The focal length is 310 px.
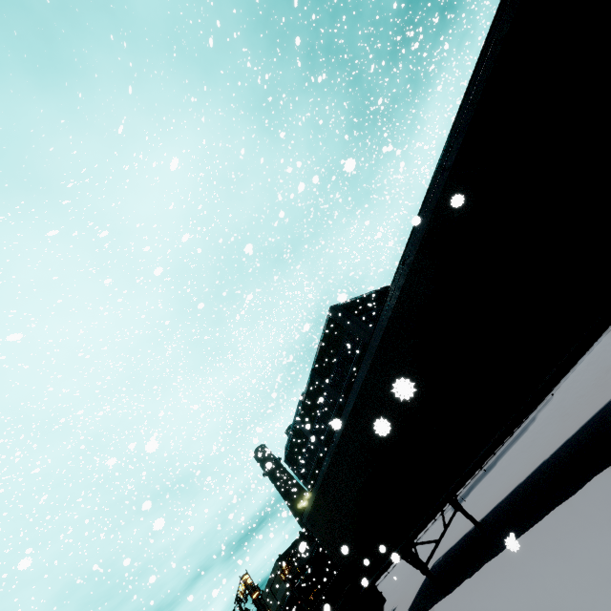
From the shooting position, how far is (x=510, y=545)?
394cm

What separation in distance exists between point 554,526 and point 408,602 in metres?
10.1

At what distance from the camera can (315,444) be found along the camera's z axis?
3503cm

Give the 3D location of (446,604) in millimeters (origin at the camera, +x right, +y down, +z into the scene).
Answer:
(2294, 4875, 4977)

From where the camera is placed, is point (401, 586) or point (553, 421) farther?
point (401, 586)

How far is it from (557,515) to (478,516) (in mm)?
7445

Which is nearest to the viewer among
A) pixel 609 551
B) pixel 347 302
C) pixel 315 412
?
pixel 609 551

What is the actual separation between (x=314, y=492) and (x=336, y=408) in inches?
872

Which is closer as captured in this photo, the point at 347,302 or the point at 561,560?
the point at 561,560

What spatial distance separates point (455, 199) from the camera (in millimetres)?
4262

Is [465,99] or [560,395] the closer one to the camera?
[465,99]

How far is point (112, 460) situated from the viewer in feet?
18.7

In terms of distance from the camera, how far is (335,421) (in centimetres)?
400

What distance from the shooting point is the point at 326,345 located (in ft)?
98.8

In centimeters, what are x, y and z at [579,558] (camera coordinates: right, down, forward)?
(242, 224, 270)

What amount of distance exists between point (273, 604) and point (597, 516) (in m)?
76.9

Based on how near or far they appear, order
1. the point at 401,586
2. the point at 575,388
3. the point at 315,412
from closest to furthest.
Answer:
the point at 575,388 → the point at 401,586 → the point at 315,412

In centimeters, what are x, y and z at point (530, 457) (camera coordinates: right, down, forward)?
(627, 425, 852)

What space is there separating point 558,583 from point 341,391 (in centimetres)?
2844

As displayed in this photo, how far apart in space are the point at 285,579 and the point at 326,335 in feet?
142

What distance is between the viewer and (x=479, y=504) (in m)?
10.3

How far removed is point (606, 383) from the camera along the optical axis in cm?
694

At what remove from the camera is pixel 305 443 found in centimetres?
3688
